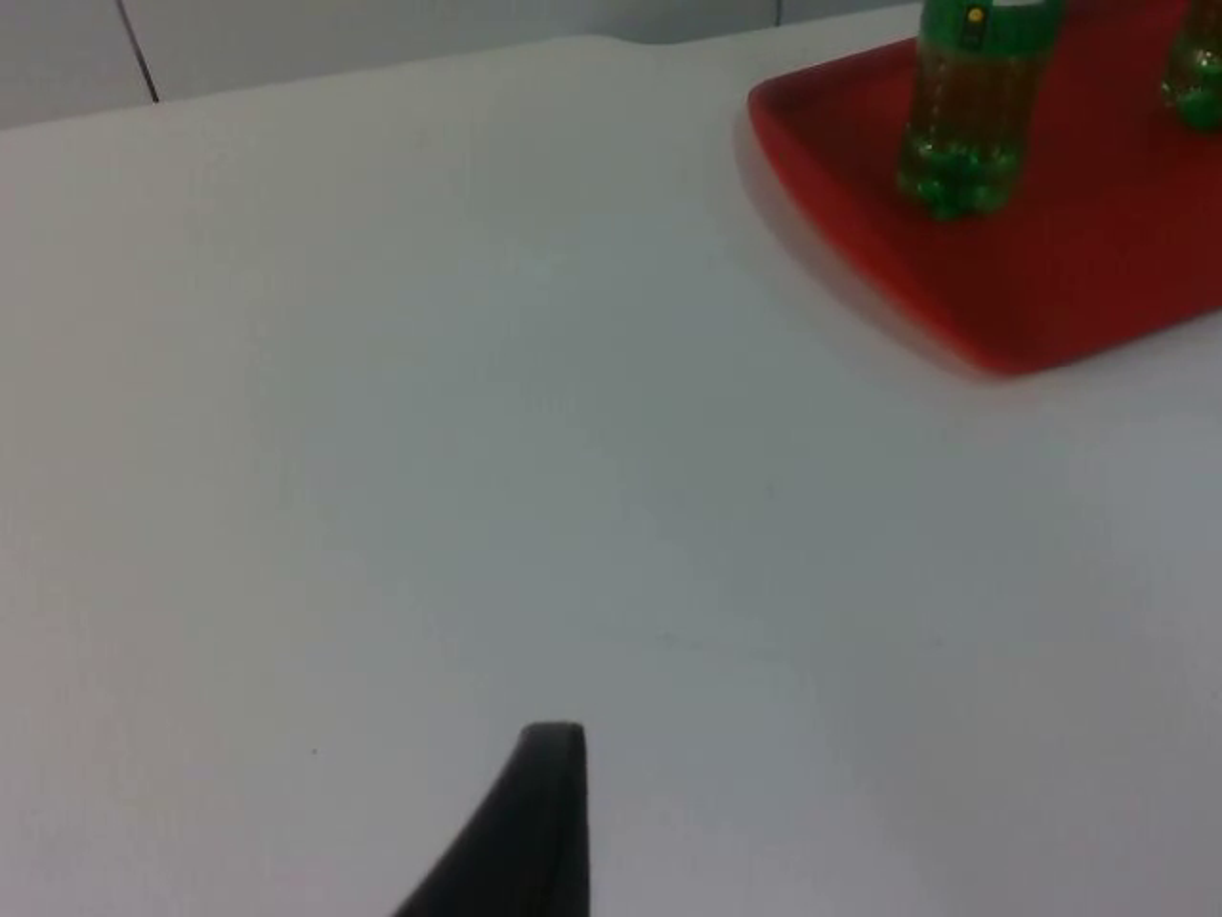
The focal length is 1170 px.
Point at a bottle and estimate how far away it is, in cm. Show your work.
Location: (982, 48)
Edge pixels: (913, 95), (1030, 113)
Apparent span = sqrt((1030 - 913)**2 + (113 - 95)**2) = 118 px
True span ~ 5.6 cm
Depth = focal length * true span / apparent span = 1170 * 5.6 / 118 = 55.5 cm
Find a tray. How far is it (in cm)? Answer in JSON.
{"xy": [1100, 256], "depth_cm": 59.6}
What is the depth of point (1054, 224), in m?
0.612
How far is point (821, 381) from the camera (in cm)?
54.7
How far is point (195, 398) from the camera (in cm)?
54.6
